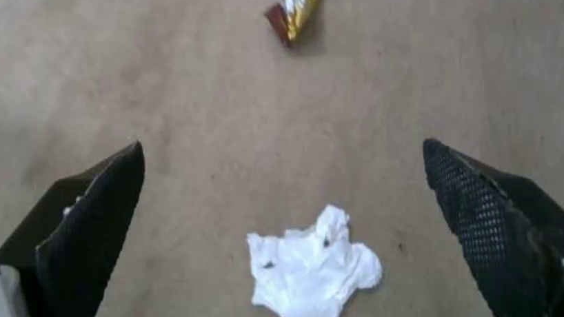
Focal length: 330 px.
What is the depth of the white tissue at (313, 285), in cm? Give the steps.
Physical size ≈ 9.9 cm
Edges: (258, 305), (380, 262)
Size in the image = √((380 − 258)² + (305 − 262)²) = 129 px
Depth = focal length × physical size ÷ size in the image = 330 × 9.9 ÷ 129 = 25.3 cm
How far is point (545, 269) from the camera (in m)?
0.070
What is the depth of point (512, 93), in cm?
31.4
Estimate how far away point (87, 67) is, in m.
0.371
